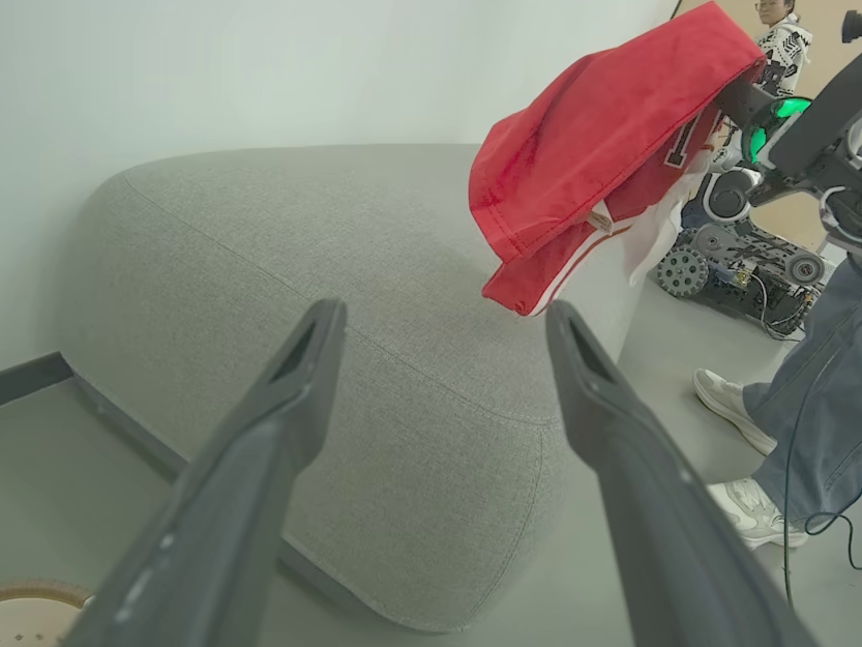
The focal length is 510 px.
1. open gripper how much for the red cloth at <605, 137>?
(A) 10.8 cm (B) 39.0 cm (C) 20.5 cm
A
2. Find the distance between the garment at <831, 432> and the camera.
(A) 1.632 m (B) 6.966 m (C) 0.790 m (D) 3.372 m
C
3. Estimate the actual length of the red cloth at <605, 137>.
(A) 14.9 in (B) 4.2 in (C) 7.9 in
C
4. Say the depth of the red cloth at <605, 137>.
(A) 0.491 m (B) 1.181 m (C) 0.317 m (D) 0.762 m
C
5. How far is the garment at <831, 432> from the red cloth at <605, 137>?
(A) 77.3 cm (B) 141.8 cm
A
